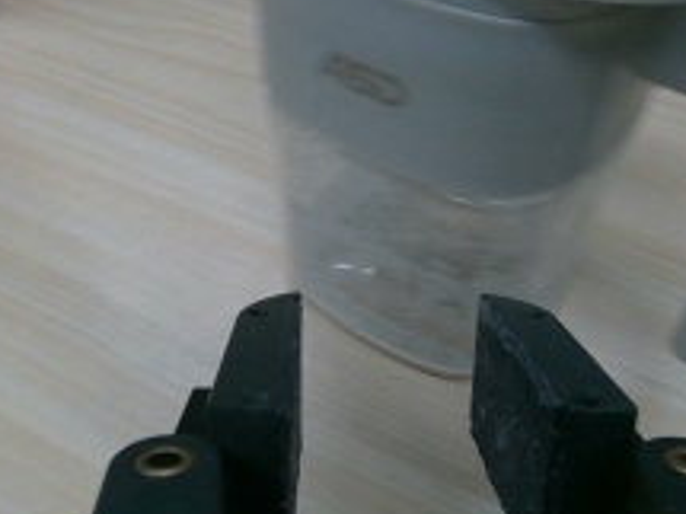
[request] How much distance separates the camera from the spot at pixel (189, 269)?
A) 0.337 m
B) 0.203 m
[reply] B
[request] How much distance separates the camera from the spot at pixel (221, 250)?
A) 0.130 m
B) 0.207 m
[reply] B
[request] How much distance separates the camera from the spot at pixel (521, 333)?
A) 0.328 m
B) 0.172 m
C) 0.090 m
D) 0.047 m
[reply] C
